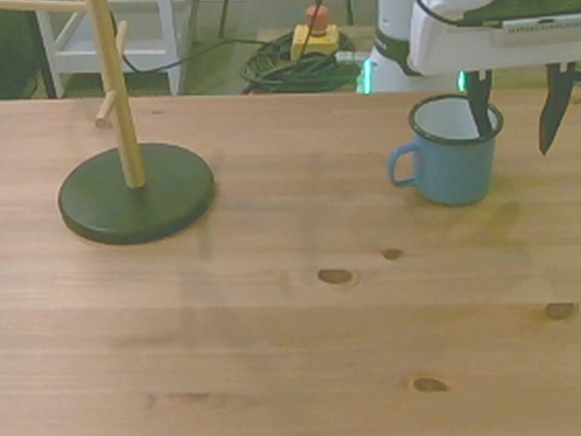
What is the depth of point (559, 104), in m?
0.750
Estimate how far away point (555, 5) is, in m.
0.698
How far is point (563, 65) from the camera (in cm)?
73.1
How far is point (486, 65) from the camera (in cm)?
72.2
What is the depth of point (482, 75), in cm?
73.4
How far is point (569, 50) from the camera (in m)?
0.716
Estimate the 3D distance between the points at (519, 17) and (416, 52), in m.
0.095
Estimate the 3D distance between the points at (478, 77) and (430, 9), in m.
0.089
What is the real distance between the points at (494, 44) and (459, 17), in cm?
4.1
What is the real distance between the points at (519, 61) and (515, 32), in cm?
2.9
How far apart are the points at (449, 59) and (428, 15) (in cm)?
4.9
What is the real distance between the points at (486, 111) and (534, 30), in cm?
8.8
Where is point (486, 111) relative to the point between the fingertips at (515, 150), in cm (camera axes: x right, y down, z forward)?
-3.7, -3.7, -3.4
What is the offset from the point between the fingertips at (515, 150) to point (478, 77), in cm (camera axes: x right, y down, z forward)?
-4.8, -6.6, -5.1
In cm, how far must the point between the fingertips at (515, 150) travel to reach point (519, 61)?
10.4
